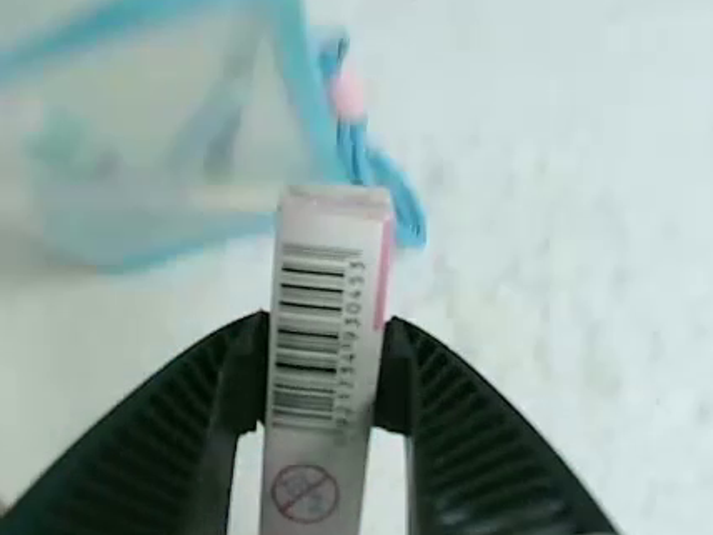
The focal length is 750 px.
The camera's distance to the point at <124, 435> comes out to 11 centimetres.
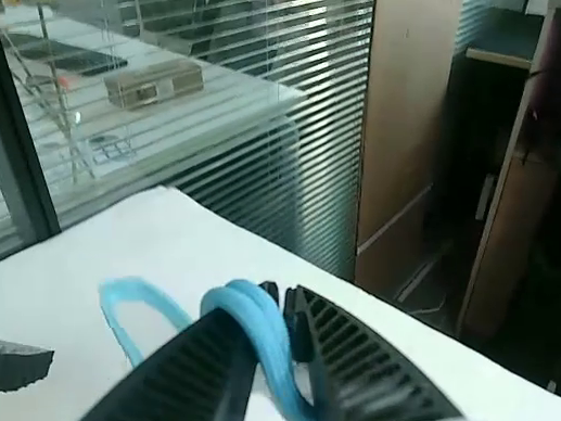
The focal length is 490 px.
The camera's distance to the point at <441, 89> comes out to 158 centimetres.
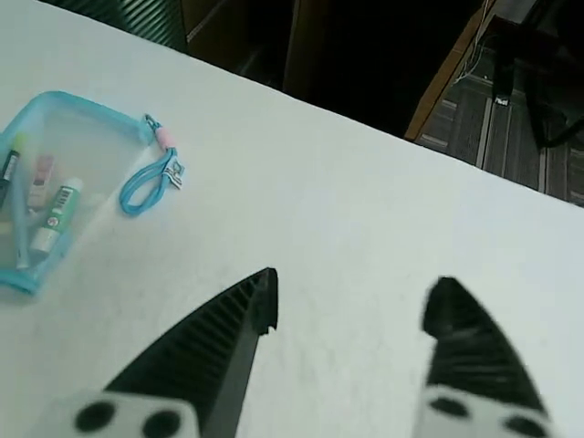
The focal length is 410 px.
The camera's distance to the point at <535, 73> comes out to 201 centimetres.
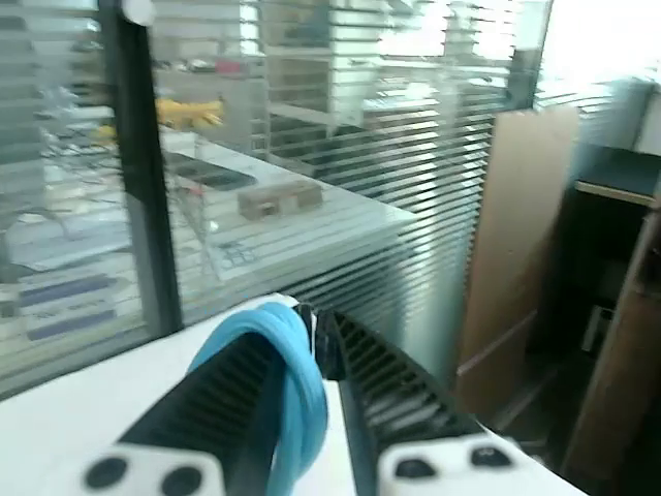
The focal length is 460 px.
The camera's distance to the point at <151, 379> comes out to 61 centimetres.
